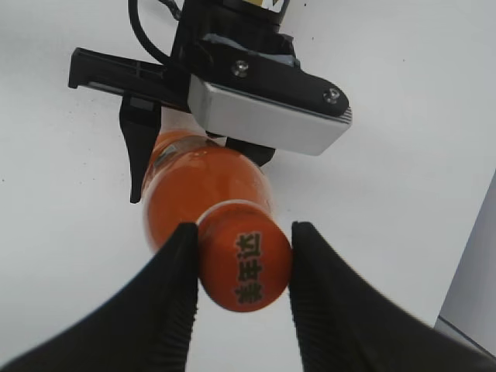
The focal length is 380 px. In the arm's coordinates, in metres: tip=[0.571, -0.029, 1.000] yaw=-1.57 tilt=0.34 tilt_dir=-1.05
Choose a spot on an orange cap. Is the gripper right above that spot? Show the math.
Orange cap: pixel (244, 265)
Spot straight below the gripper: (246, 252)
Gap right in the picture ≈ -0.004 m
Gap up in the picture ≈ 0.002 m
Picture right, in the arm's axes = (cos(yaw), sin(yaw)) = (cos(-1.57), sin(-1.57)) = (0.001, -1.000)
Picture up, in the arm's axes = (-sin(yaw), cos(yaw)) = (1.000, 0.001)
Move = gap right * picture right + gap up * picture up = -0.004 * (0.001, -1.000) + 0.002 * (1.000, 0.001) = (0.002, 0.004) m
Target = tip + move = (0.571, -0.029) + (0.002, 0.004) = (0.573, -0.025) m
Length of the move = sqrt(0.002^2 + 0.004^2) = 0.004 m
Lined up (within 0.02 m)? 0.004 < 0.02, so yes
